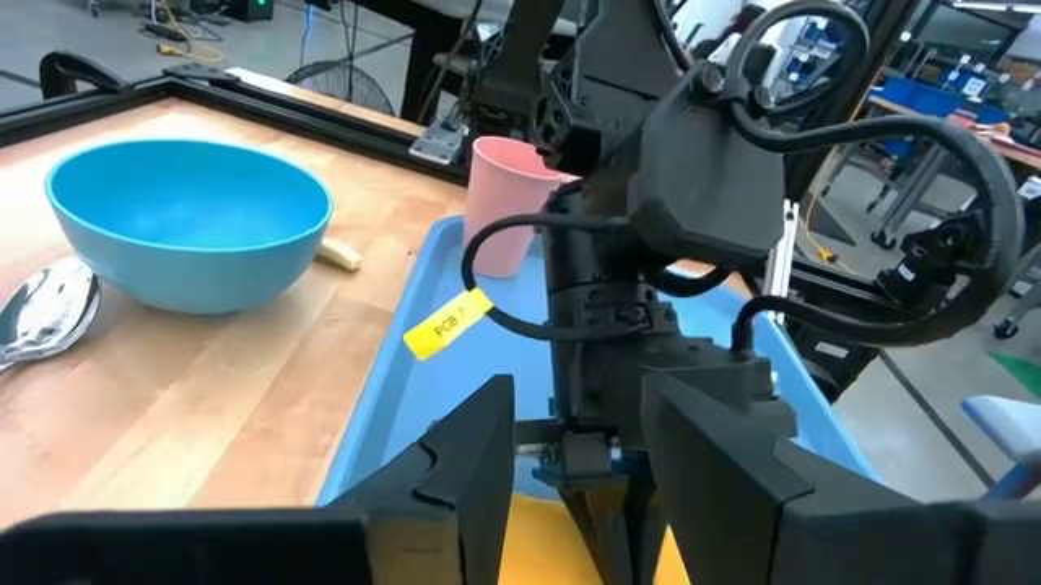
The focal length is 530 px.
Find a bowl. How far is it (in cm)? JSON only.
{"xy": [192, 216], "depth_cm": 38.2}
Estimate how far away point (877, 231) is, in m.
4.138
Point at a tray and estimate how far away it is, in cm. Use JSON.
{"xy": [413, 390], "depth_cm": 34.3}
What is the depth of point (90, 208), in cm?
32.0
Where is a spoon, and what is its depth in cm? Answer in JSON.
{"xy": [49, 311], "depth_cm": 28.0}
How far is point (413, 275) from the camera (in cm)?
41.5
